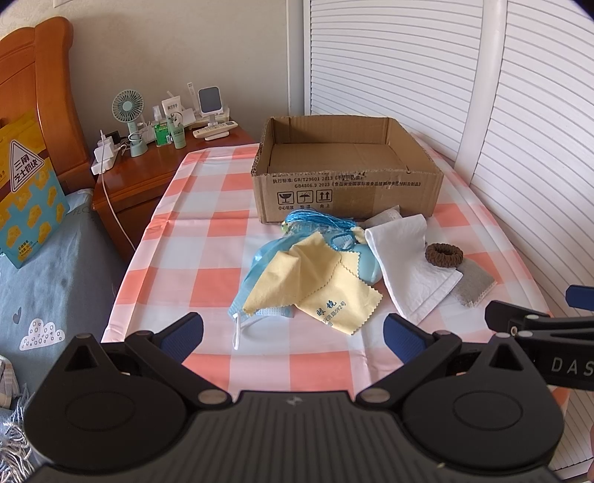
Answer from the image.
Query: Along the viewing direction, how far away is the spot at pixel (x=459, y=439)? Answer in inches. Use a full sentence.
Result: The spot at pixel (x=459, y=439) has a depth from the camera of 1.5 in.
Query: Where along the depth axis is the spot at pixel (x=264, y=371), counting from the camera? Answer in inches. Use a full sentence.
Result: The image puts the spot at pixel (x=264, y=371) at a depth of 9.2 in.
Query: Tell me how far into the scene the spot at pixel (x=261, y=25) sits, measured from the camera. Answer in inches. Use a full sentence.
Result: The z-distance from the camera to the spot at pixel (x=261, y=25) is 30.5 in.
Query: which one closer to camera, the spot at pixel (x=227, y=321) or the spot at pixel (x=470, y=122)? Use a full sentence.
Result: In the depth comparison of the spot at pixel (x=227, y=321) and the spot at pixel (x=470, y=122), the closer one is the spot at pixel (x=227, y=321).
Query: Pick the nearer of the spot at pixel (x=335, y=62) and the spot at pixel (x=216, y=447). Use a full sentence.
Result: When the spot at pixel (x=335, y=62) and the spot at pixel (x=216, y=447) are compared by distance to the camera, the closer is the spot at pixel (x=216, y=447).
